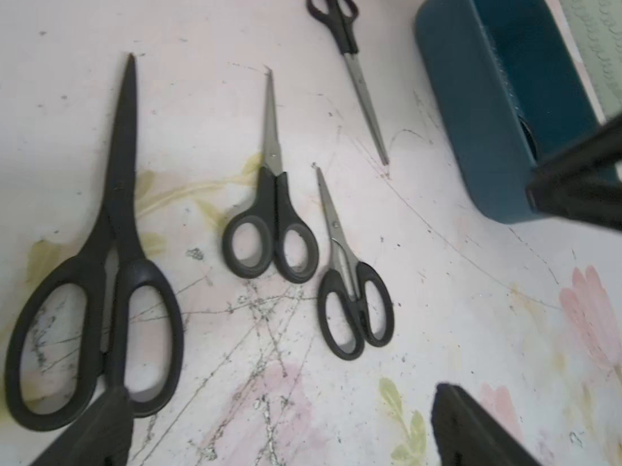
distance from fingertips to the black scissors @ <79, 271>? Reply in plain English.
The gap between the jaw tips and the black scissors @ <79, 271> is about 11.8cm.
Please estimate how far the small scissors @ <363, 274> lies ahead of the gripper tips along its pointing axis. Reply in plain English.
In the gripper's forward direction, the gap from the tips to the small scissors @ <363, 274> measures 14.3cm.
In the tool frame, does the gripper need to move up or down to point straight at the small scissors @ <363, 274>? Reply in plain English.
In the end effector's frame, the vertical direction toward the small scissors @ <363, 274> is down.
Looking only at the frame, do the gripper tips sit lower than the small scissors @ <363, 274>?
Yes.
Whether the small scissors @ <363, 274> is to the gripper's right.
Yes.
